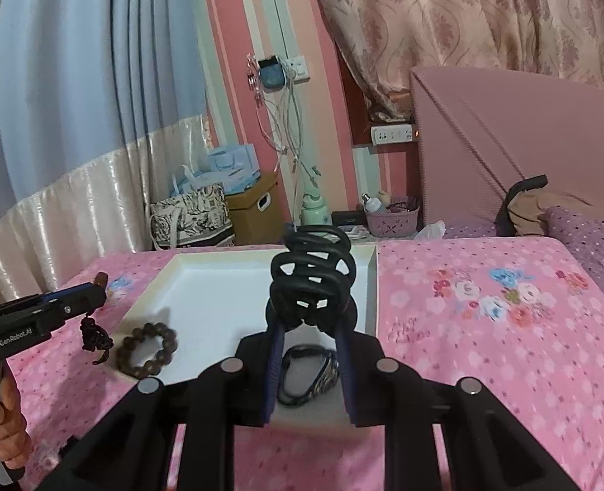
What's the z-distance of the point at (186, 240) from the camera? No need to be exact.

76 centimetres.

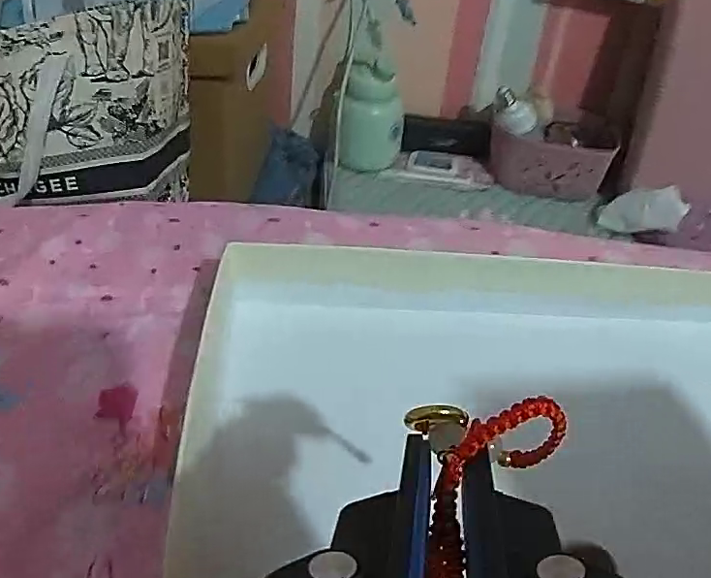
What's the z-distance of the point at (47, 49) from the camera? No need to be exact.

45 centimetres.

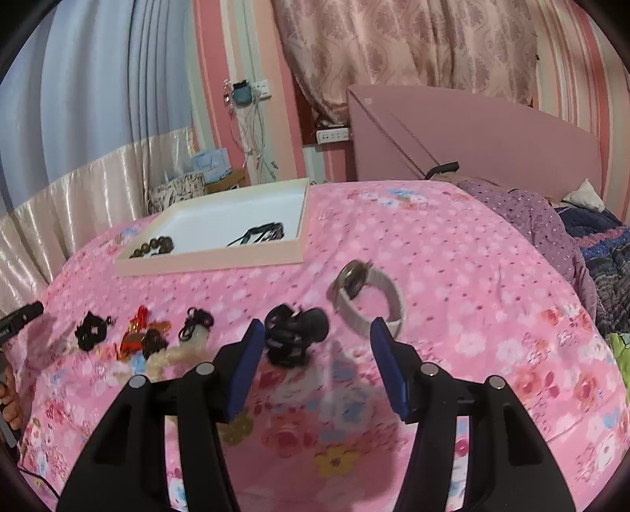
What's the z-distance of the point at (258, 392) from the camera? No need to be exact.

15 centimetres.

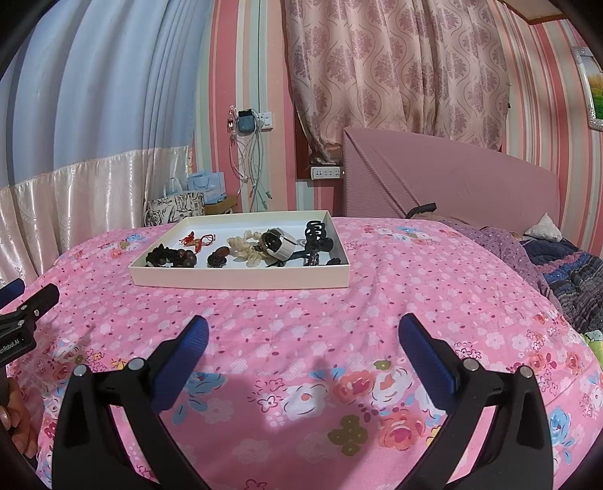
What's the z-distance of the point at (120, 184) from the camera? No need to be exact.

56 centimetres.

